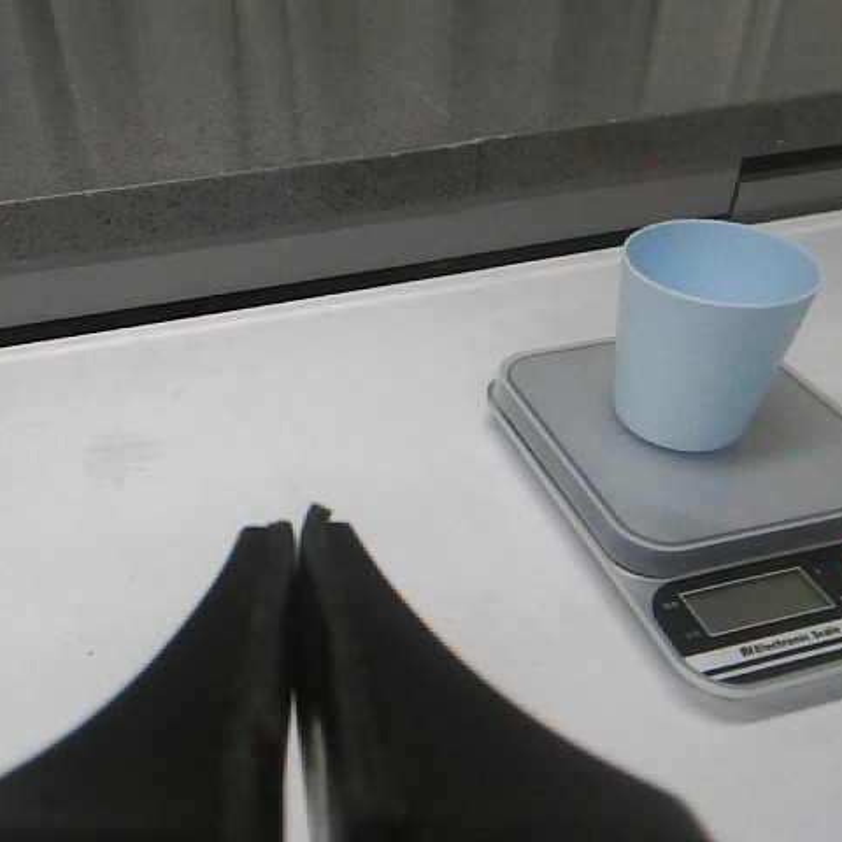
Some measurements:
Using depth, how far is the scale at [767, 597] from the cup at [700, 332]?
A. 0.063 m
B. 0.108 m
B
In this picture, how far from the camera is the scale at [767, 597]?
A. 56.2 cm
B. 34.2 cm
B
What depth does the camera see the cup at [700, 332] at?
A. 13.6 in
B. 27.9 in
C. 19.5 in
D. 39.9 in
A
